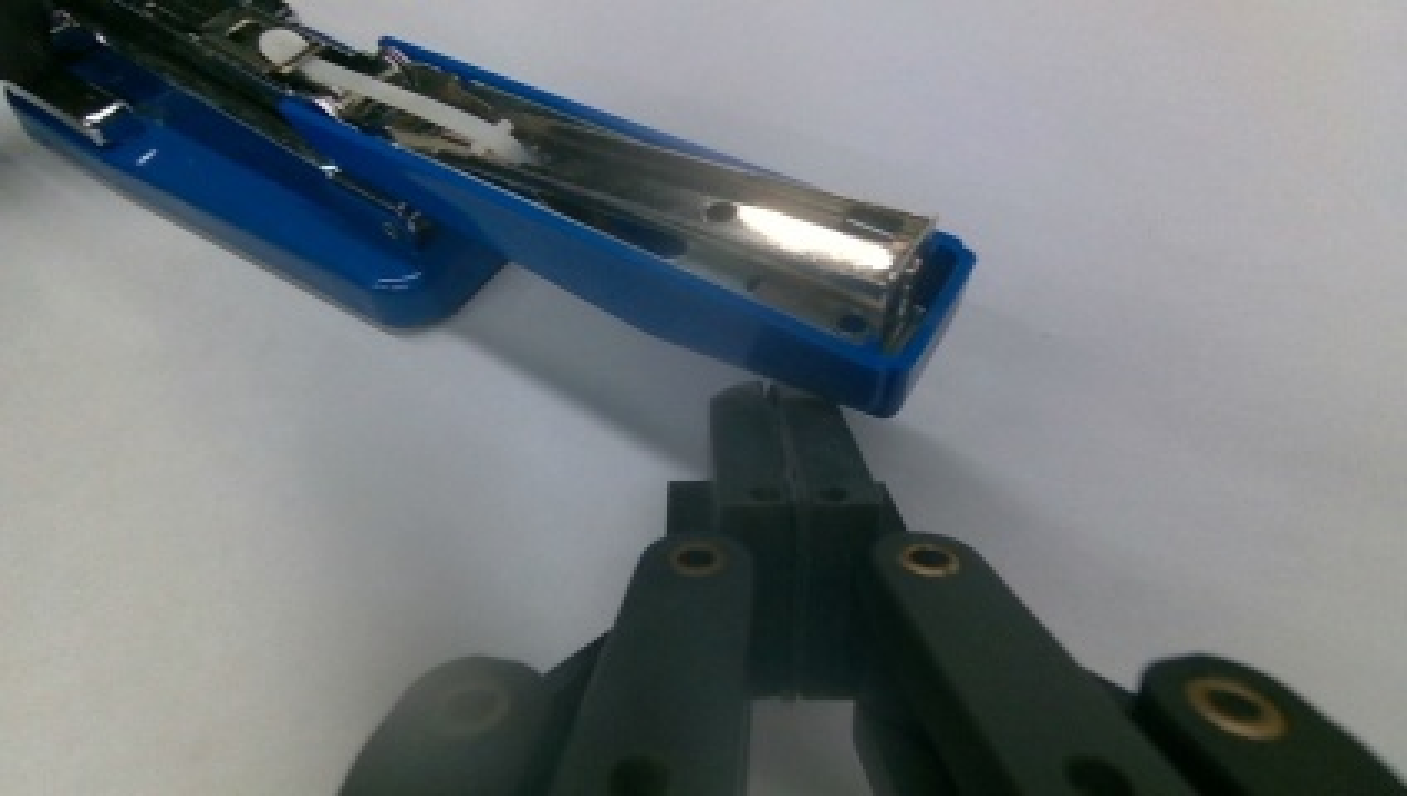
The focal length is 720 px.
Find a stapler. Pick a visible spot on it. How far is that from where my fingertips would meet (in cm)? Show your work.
Where the fingertips would meet: at (759, 439), depth ~ 11.2 cm
Stapler: at (379, 167), depth ~ 12.0 cm
Ahead = object depth - fingertip depth = 12.0 - 11.2 = 0.8 cm
Right of the fingertips ~ -6.3 cm
Down from the fingertips ~ -4.5 cm
Straight-line distance = sqrt(ahead**2 + right**2 + down**2) = sqrt(0.8**2 + (-6.3)**2 + (-4.5)**2) = 7.8 cm
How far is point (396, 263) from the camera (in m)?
0.130
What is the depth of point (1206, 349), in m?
0.130
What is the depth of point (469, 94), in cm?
12.2
